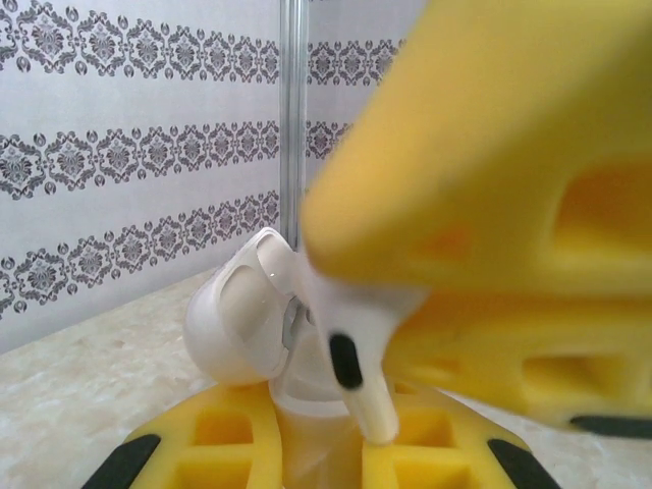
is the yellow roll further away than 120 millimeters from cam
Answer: This photo doesn't show any yellow roll.
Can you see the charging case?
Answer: yes
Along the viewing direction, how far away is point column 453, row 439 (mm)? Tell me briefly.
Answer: Measured from the camera, point column 453, row 439 is 63 millimeters away.
